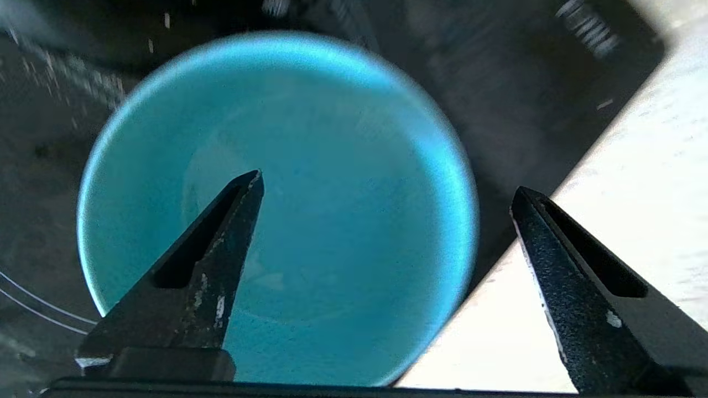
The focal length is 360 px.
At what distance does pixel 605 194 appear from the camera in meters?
0.18

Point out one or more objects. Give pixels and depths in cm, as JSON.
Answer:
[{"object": "teal bowl", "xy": [332, 165], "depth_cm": 14.6}]

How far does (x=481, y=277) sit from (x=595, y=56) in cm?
11.7

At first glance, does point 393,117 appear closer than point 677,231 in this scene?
Yes

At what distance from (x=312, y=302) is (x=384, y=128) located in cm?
8.0

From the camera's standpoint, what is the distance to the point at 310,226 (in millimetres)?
151

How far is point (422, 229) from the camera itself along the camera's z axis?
0.474 ft

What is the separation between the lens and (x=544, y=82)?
0.17 m

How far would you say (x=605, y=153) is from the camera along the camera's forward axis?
6.95 inches

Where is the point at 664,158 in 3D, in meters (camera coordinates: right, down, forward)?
(0.157, -0.022, 0.182)

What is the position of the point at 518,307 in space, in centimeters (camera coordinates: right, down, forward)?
(8.2, 5.3, 18.2)

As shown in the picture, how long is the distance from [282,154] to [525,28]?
0.403 ft

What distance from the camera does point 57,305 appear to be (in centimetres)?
14.9

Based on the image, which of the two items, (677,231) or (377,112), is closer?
(377,112)

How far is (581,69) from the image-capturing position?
16.8 centimetres

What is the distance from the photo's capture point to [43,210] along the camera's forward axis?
14.4 centimetres

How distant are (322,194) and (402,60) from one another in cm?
6.8
